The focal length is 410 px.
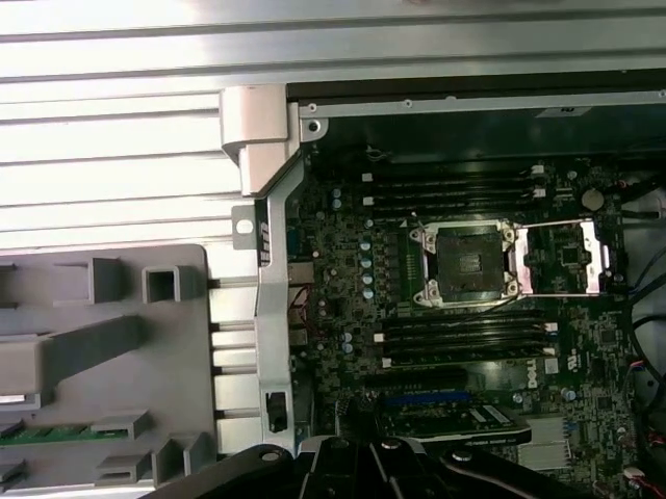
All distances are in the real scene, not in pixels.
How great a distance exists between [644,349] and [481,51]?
0.319 m

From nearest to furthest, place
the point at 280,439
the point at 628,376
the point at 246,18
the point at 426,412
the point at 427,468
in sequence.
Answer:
the point at 427,468, the point at 280,439, the point at 426,412, the point at 628,376, the point at 246,18

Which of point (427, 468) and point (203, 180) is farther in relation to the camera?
point (203, 180)

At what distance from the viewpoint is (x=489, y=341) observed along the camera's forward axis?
0.358 metres

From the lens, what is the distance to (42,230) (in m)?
0.376

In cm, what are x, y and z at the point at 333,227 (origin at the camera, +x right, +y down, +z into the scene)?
(0.2, -2.5, 36.2)

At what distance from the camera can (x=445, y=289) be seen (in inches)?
14.16

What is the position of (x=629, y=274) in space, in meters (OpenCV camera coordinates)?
(0.276, 0.018, 0.379)

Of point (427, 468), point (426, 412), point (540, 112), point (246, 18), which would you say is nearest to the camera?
point (427, 468)

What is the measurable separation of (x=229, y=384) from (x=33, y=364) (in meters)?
0.173

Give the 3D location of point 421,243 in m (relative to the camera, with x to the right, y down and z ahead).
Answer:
(0.079, -0.010, 0.361)

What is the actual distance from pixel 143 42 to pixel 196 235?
0.618 ft

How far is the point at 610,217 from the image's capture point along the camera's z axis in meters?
0.369

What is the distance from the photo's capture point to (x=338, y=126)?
22.8 cm

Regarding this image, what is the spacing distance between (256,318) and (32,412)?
0.298 metres

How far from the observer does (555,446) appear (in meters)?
0.355

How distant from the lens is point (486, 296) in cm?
36.1

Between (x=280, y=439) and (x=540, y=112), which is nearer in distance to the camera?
(x=280, y=439)

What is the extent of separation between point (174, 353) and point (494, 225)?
1.011 feet

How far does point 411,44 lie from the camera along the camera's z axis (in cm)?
38.7

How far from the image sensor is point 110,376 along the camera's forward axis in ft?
1.206

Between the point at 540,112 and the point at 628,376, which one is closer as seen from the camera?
the point at 540,112

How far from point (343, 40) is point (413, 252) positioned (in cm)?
21.0
